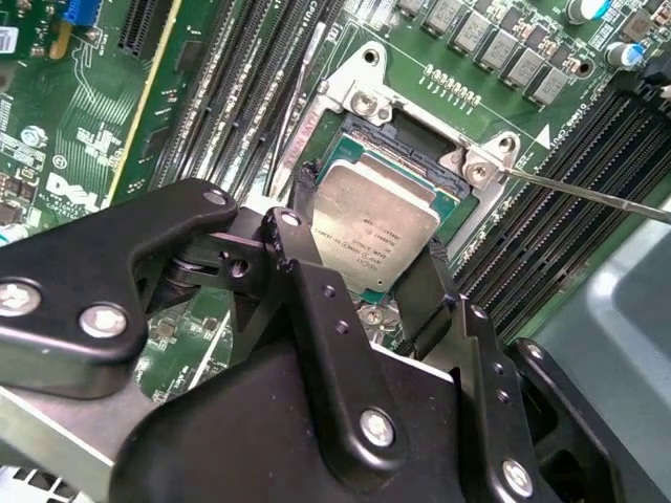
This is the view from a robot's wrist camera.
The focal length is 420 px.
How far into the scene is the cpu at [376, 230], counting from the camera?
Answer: 14.2 cm
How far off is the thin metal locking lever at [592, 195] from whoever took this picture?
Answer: 10.5 cm
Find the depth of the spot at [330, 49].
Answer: 13.3 cm
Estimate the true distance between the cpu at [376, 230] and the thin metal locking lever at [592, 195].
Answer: 6.4 cm
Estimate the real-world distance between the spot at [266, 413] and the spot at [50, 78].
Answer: 14.4 cm
